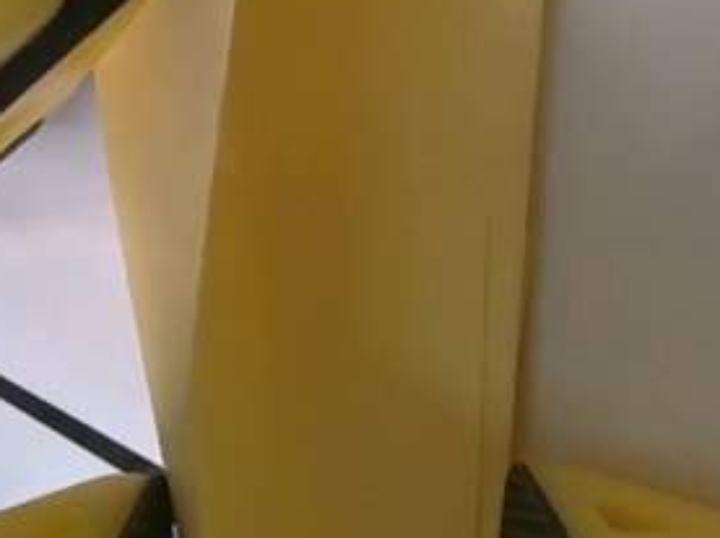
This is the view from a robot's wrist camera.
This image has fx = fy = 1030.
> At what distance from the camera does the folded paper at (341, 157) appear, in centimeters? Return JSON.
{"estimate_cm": 8.9}
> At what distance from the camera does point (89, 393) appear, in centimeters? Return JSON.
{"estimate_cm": 14.8}
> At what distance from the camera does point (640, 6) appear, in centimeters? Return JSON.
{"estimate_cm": 8.3}
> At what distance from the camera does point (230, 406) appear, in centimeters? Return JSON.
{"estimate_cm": 9.5}
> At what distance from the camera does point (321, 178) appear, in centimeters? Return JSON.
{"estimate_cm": 8.9}
